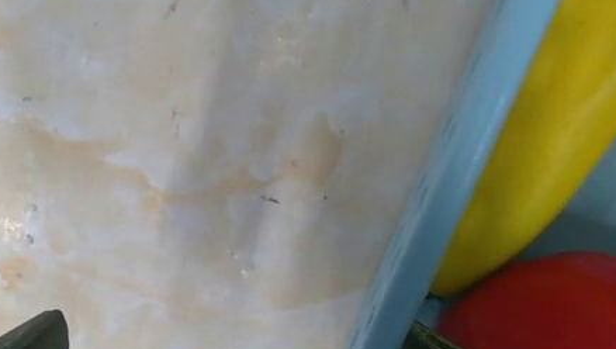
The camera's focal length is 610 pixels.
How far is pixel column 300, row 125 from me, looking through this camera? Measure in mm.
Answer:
179 mm.
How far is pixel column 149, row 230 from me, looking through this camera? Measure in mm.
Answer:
191 mm.
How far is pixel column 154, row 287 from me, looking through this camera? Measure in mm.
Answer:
196 mm.
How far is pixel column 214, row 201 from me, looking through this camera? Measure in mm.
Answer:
187 mm.
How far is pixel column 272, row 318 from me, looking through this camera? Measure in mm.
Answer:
194 mm.
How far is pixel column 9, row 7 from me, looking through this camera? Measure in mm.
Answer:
180 mm.
